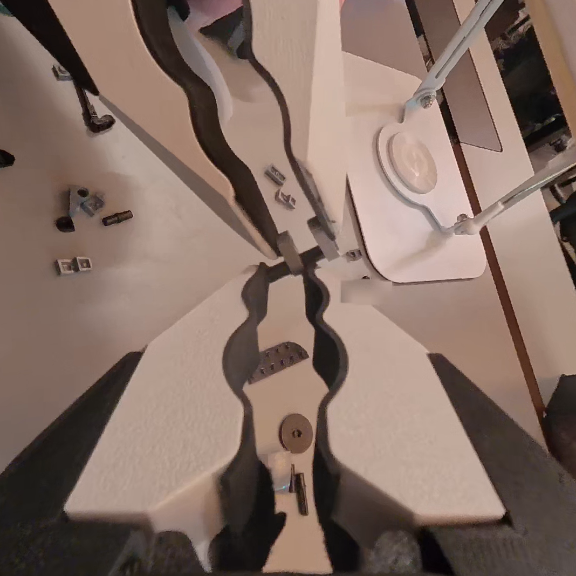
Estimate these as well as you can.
What's the depth to point (556, 347) (mm)? Just the number. 477
What margin of depth does point (103, 55) have over point (162, 554) (mm)? Just the number. 57
In this picture, how far from the camera is point (110, 389) (mm)? Just the number. 83
Find the depth of point (84, 10). [mm] Just the number. 109
